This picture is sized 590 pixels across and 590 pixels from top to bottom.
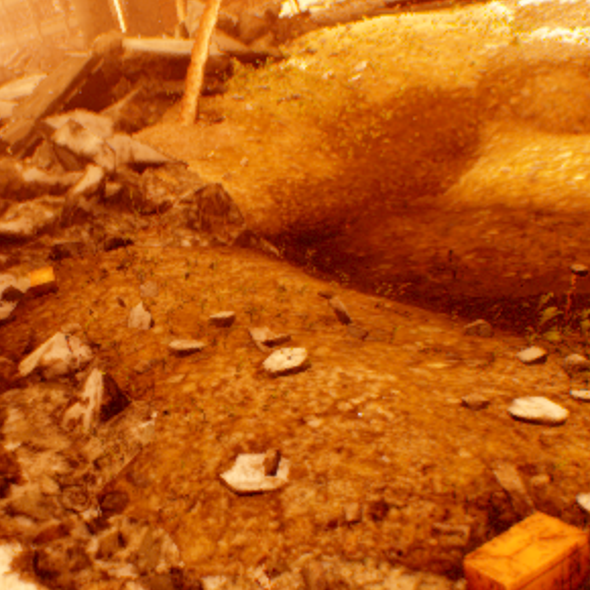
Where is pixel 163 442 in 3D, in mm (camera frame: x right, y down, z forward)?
(-1296, 1456, 6162)

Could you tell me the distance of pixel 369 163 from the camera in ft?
59.9

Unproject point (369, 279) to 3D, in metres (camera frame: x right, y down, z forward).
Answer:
(1.22, -0.21, 12.45)

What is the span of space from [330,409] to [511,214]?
10.1 meters

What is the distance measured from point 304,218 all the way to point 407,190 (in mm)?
3875

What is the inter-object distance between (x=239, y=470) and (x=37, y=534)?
73.2 inches

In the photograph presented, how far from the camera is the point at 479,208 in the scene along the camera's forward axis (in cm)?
1581

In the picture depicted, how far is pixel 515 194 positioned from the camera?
53.1 ft

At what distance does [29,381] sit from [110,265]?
3387mm

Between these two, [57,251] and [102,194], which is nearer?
[57,251]

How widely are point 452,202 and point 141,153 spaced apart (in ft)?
24.4

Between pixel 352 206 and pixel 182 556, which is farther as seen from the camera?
pixel 352 206

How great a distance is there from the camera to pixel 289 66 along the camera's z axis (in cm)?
2134

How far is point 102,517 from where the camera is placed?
5484 mm

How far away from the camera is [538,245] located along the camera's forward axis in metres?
13.2

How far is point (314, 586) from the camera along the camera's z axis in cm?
453

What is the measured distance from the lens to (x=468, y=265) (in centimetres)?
1271

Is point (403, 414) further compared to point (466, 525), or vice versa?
point (403, 414)

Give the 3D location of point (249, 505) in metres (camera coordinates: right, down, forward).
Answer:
(-0.40, 1.80, 5.42)

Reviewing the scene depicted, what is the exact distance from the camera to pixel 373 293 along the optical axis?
10.4 meters

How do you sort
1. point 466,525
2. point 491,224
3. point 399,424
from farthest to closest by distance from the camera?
1. point 491,224
2. point 399,424
3. point 466,525

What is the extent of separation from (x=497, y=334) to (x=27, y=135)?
545 inches

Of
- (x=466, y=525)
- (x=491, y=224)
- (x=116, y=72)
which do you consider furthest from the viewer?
(x=116, y=72)
